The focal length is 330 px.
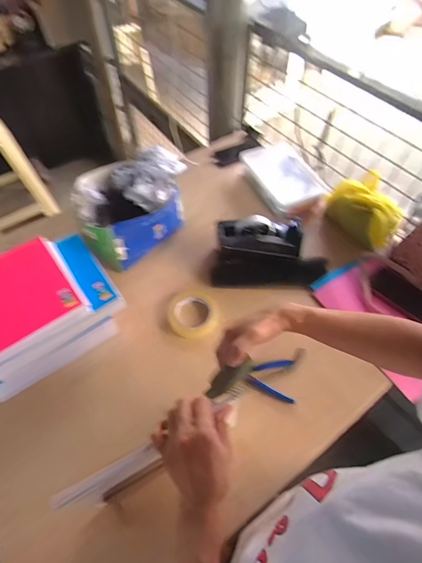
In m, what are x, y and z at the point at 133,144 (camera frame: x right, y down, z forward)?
(-0.521, -0.922, 2.222)

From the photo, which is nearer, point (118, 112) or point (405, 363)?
point (405, 363)

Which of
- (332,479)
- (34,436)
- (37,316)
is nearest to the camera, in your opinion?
(332,479)

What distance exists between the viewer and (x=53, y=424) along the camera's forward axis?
2.362 feet

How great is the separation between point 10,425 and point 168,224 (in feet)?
1.795

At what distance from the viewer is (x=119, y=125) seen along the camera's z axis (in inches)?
85.96

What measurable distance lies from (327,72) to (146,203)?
1.823 feet

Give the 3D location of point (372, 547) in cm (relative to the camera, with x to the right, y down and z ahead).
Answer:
(10.4, 17.2, 21.4)

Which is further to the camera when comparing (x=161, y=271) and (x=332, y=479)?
(x=161, y=271)

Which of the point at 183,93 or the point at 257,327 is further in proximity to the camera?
the point at 183,93

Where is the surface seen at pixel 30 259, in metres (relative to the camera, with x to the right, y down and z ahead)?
(-0.361, -0.044, 0.661)

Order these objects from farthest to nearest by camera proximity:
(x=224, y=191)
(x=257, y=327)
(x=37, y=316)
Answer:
(x=224, y=191) → (x=37, y=316) → (x=257, y=327)

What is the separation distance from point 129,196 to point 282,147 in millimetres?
511

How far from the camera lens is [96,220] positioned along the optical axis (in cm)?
77.6

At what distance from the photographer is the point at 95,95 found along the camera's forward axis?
225.8 cm

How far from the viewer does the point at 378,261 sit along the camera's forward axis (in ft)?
2.765

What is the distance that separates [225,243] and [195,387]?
0.335 m

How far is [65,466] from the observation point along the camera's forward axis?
2.342 ft

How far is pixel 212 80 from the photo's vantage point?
41.98 inches

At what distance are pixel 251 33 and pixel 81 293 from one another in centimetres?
85.5

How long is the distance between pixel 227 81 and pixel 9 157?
1425 millimetres

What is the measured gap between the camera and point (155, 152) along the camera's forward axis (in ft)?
2.483

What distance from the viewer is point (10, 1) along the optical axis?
185.6cm
